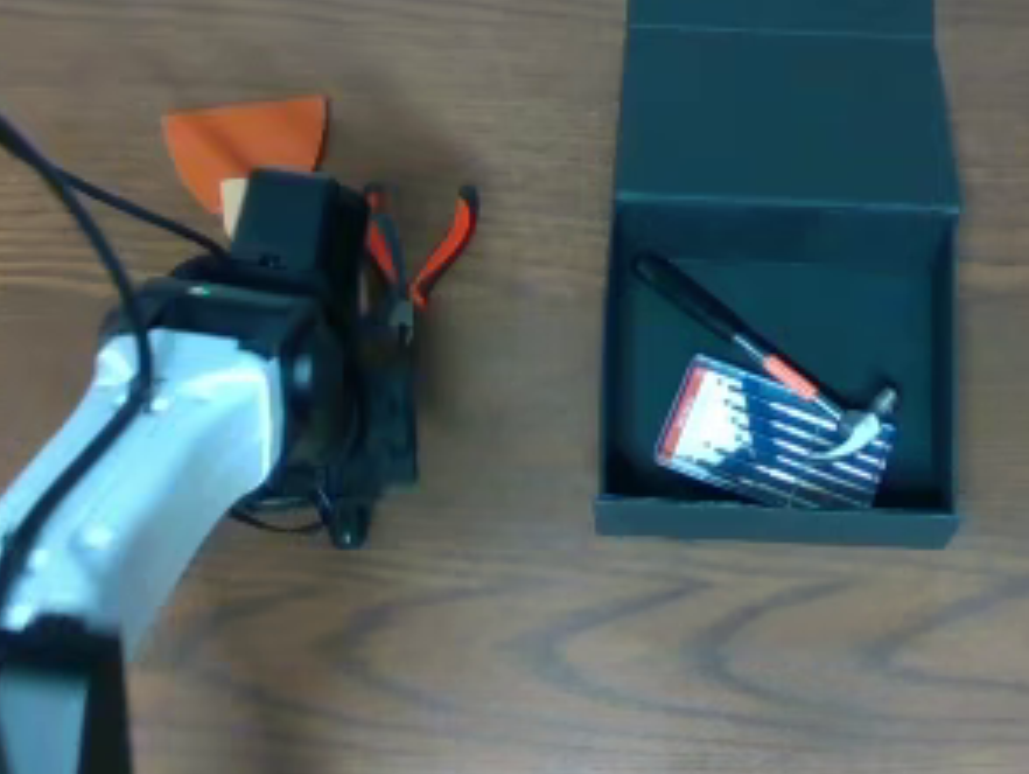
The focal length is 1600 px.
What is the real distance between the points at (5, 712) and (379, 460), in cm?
37.5
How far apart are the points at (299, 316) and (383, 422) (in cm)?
17.7
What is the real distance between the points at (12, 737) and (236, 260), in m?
0.303
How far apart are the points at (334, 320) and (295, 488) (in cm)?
10.6
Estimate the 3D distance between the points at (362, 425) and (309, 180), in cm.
13.8
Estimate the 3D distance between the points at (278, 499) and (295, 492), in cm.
1.0
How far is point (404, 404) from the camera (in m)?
0.810
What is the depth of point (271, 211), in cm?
70.2
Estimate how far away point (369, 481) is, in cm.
80.1
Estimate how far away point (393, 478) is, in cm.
80.1
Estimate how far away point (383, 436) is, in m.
0.806
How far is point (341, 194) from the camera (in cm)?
72.6
